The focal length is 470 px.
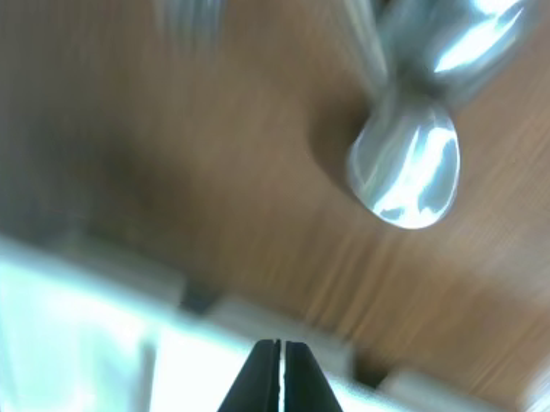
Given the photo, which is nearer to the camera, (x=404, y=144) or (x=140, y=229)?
(x=404, y=144)

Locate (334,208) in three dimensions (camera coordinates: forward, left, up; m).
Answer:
(0.221, -0.028, -0.001)

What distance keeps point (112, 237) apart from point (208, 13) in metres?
0.150

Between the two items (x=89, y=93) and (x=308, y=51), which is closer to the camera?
(x=308, y=51)

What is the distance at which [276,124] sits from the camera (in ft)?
0.681

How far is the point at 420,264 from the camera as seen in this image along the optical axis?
8.77 inches

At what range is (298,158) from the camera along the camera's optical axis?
0.213 meters

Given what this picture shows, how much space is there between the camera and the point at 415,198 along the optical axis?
199 millimetres

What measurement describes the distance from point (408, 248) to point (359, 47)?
0.096 m

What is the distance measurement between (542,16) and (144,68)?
0.528 feet

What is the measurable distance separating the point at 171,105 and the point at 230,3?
56mm

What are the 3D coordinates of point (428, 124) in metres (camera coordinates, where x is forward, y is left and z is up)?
(0.185, -0.061, 0.032)

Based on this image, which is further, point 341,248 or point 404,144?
point 341,248

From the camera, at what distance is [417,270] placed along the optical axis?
0.738 feet

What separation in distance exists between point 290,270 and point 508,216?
0.108 metres

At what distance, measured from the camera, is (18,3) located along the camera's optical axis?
21.6 centimetres

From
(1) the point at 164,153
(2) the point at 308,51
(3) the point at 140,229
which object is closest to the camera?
(2) the point at 308,51

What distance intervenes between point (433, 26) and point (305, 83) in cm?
5.4

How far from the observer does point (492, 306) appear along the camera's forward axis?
0.729 feet

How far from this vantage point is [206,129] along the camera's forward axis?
220mm

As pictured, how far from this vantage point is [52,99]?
24.0 centimetres

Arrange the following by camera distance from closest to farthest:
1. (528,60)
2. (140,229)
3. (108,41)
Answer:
(528,60), (108,41), (140,229)

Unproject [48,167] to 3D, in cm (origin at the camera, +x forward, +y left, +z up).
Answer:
(26.7, 12.9, 2.2)
